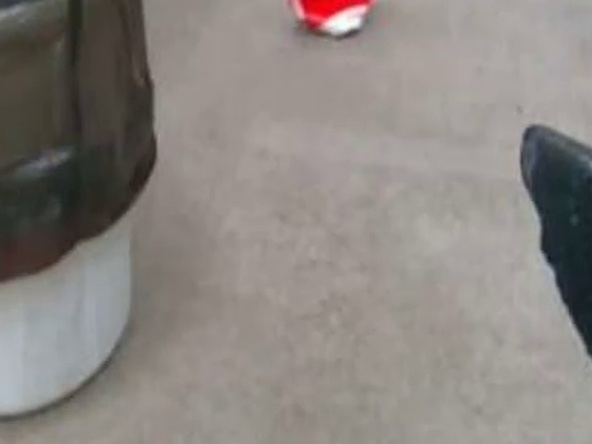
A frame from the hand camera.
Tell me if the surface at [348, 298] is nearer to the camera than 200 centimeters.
yes

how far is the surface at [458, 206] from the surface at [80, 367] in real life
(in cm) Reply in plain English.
Taking depth into account, the surface at [80, 367] and the surface at [458, 206] are 37.3 centimeters apart.

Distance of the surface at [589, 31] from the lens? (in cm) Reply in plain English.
The camera is separated from the surface at [589, 31] by 100.6 centimeters.

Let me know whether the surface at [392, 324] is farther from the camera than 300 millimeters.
yes

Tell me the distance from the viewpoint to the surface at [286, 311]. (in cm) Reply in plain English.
The surface at [286, 311] sits 63.6 centimeters from the camera.

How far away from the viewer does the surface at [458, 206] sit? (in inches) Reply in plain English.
Looking through the camera, the surface at [458, 206] is about 29.4 inches away.

